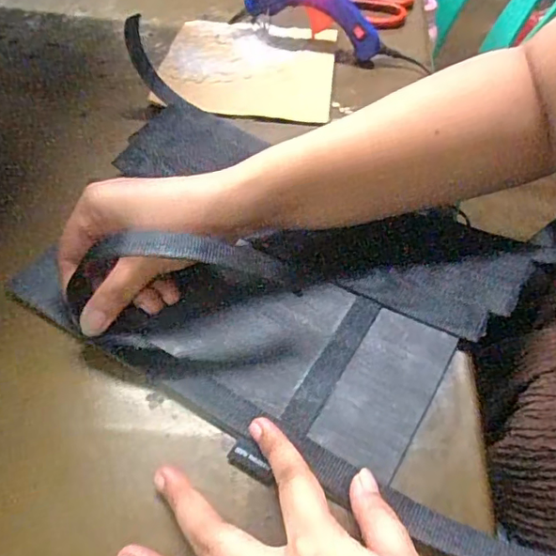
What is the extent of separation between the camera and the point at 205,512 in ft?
0.773

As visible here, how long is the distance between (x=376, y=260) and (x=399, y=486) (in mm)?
147

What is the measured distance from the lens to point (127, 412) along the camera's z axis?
0.964 ft

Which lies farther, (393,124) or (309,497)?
(393,124)

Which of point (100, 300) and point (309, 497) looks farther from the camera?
point (100, 300)

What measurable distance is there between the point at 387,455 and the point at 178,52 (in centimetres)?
41.3

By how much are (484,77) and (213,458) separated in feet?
0.898

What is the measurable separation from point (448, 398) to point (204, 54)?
15.43 inches

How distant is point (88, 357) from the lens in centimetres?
30.8

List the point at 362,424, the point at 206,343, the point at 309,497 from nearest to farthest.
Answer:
the point at 309,497
the point at 362,424
the point at 206,343

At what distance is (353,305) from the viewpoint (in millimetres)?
331

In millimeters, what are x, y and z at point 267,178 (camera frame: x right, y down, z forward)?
(-6, -58, 307)

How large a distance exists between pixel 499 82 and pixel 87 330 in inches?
11.20

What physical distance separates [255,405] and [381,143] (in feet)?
0.555

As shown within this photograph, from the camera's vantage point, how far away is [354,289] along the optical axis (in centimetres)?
34.1

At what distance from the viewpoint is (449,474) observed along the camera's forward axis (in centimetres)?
27.2

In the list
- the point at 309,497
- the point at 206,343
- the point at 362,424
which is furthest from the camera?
the point at 206,343

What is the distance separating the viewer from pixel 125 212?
30.2 centimetres

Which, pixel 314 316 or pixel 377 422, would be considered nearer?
pixel 377 422

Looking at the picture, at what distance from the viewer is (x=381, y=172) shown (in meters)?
0.319

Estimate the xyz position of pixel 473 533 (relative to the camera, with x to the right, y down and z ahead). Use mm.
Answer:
(92, 120, 247)

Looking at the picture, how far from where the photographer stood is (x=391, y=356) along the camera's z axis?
12.31 inches

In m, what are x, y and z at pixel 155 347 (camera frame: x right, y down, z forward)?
(-0.070, 0.040, 0.310)
